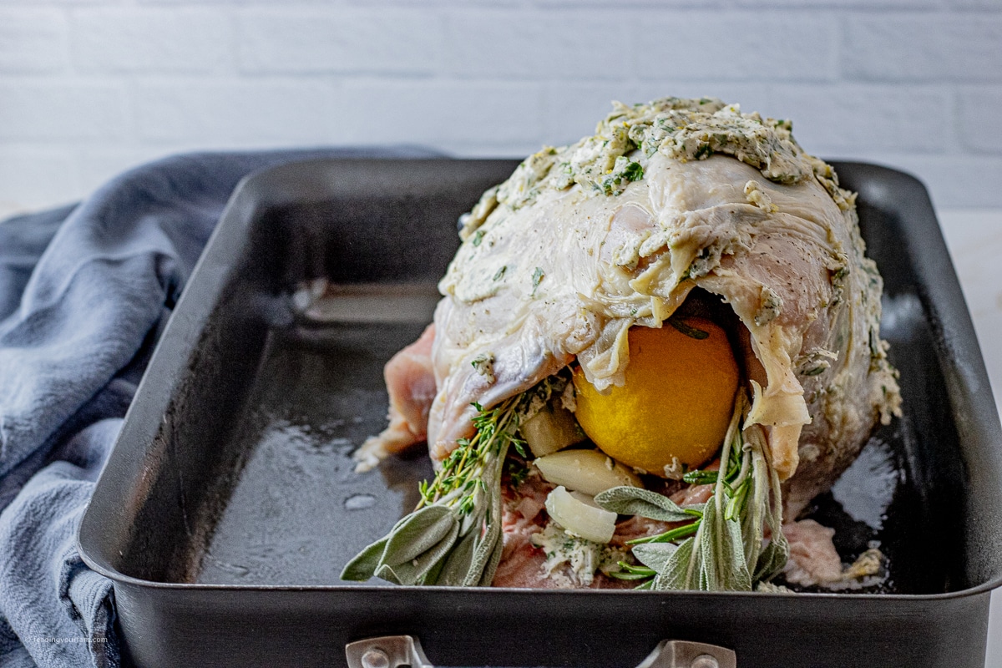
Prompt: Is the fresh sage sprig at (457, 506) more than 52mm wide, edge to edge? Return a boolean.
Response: false

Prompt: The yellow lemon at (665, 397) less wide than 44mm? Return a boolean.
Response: false

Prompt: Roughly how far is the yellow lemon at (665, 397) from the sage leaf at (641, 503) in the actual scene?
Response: 45mm

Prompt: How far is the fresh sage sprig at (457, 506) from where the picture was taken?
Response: 752mm

